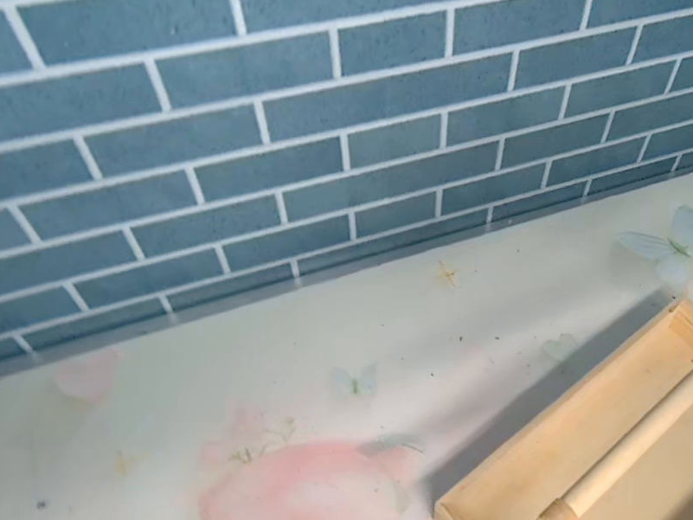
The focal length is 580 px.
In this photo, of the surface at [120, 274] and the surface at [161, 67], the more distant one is the surface at [120, 274].
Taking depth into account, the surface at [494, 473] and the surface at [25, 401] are 0.391 m apart.
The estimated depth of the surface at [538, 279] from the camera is 0.564 m.
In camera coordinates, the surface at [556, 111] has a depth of 0.564 m.
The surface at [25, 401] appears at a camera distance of 0.529 m.
